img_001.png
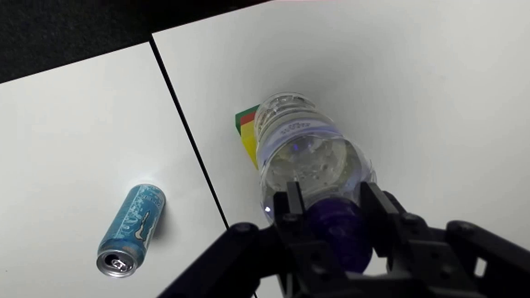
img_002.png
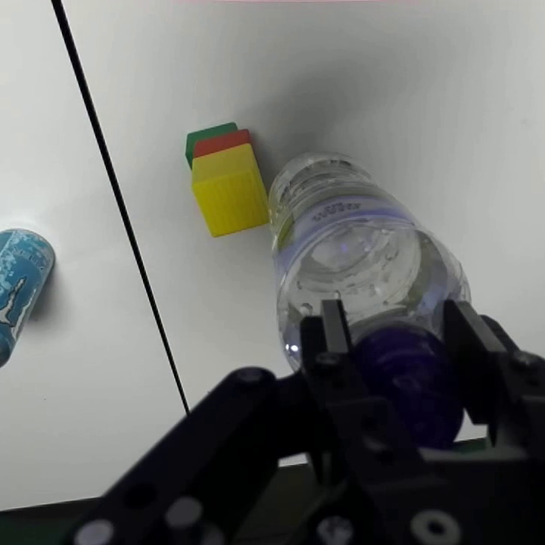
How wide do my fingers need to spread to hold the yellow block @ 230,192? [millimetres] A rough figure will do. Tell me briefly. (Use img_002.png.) Maybe 51 millimetres.
